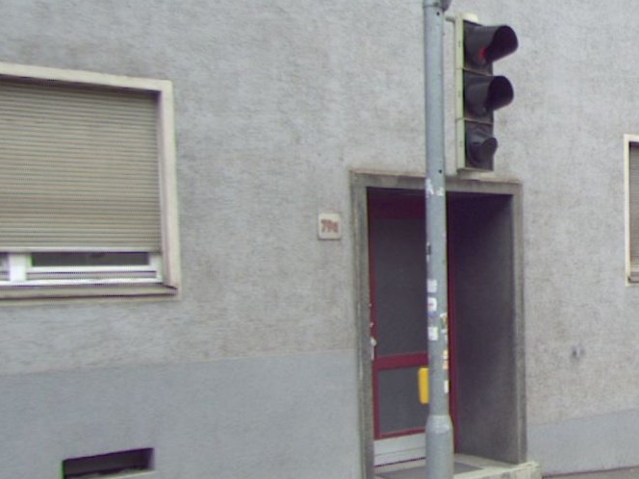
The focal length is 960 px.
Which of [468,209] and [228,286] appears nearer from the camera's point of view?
[228,286]

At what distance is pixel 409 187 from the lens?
7985 mm

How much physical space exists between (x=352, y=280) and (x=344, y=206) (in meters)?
0.53

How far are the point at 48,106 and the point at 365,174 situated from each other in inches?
83.0

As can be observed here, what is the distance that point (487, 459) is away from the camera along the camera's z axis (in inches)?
309

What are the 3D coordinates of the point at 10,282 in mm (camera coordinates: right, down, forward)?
(-1763, 269, 6238)

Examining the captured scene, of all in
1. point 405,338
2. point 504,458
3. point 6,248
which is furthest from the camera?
point 405,338

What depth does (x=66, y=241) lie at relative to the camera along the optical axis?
6435mm

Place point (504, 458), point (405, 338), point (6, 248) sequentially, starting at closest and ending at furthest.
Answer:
point (6, 248) → point (504, 458) → point (405, 338)

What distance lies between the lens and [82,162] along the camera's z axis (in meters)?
6.49

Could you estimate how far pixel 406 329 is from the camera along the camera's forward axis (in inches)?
329

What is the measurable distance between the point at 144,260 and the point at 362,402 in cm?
179

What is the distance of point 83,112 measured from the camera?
21.4 feet

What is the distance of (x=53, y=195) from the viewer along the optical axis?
641 cm

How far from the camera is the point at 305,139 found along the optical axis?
707 centimetres

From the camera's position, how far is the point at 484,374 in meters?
8.21

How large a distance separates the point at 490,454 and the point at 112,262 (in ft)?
11.4

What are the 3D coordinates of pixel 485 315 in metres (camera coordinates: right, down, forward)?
(1.43, 0.62, 8.18)

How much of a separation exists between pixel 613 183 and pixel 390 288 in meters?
2.25

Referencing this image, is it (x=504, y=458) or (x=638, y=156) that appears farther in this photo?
(x=638, y=156)

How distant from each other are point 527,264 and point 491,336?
27.3 inches

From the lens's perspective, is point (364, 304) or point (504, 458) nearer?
point (364, 304)

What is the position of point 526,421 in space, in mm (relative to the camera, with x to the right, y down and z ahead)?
(1724, 1461, 7802)
